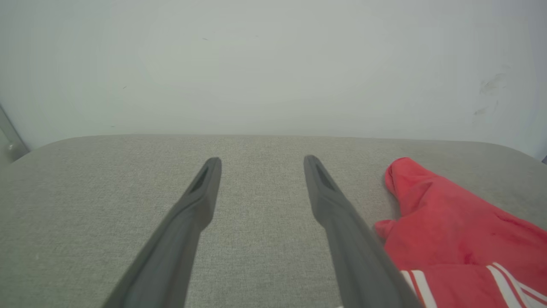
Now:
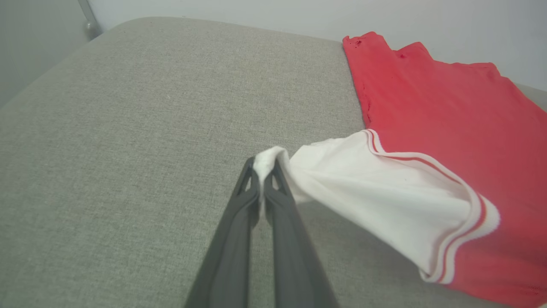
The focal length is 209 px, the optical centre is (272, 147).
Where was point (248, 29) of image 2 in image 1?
[162, 141]
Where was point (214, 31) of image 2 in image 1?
[124, 150]
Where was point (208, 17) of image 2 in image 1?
[136, 125]
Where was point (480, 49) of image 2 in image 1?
[390, 114]
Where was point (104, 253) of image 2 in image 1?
out of view
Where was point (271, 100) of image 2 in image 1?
hidden
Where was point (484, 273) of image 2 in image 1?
out of view
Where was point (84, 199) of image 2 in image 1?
out of view
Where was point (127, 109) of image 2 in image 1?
out of view
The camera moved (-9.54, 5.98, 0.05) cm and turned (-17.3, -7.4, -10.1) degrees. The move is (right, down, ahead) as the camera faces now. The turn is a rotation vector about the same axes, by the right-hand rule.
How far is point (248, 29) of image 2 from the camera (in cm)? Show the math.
Same point in image 1: (162, 141)
Lens distortion: small
Corrected for the turn = (162, 141) rotated by (17.3, 7.4, 10.1) degrees = (197, 60)
Parallax in x = 197 − 248 = -51 px
Pixels from centre = 197 − 272 = -75 px
Depth = (focal length × move right − pixels from centre × move ahead) ÷ parallax = (209 × (-9.54) − (-75) × 0.05) ÷ (-51) = (-1993.86 − (-3.75)) ÷ (-51) = -1990.11 ÷ (-51) = 39.0 cm
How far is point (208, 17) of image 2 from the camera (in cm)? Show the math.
Same point in image 1: (136, 125)
Lens distortion: small
Corrected for the turn = (136, 125) rotated by (17.3, 7.4, 10.1) degrees = (172, 39)
Parallax in x = 172 − 208 = -36 px
Pixels from centre = 172 − 272 = -100 px
Depth = (focal length × move right − pixels from centre × move ahead) ÷ parallax = (209 × (-9.54) − (-100) × 0.05) ÷ (-36) = (-1993.86 − (-5)) ÷ (-36) = -1988.86 ÷ (-36) = 55.2 cm
